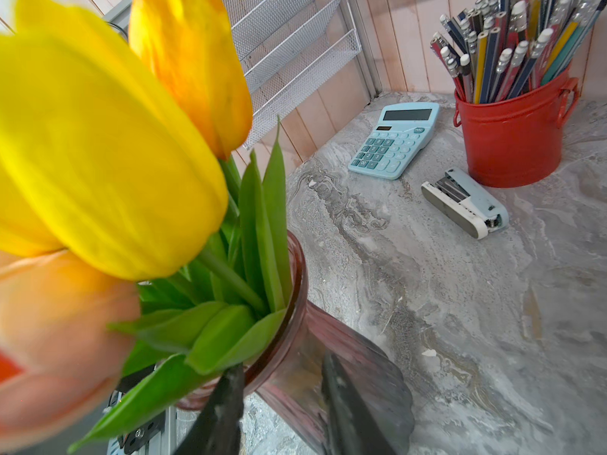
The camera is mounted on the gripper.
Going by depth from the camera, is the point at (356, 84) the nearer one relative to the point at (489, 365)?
no
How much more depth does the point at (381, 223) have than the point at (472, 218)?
about 10.1 cm
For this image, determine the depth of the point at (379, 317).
about 31.9 cm
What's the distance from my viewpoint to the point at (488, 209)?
about 30.4 cm
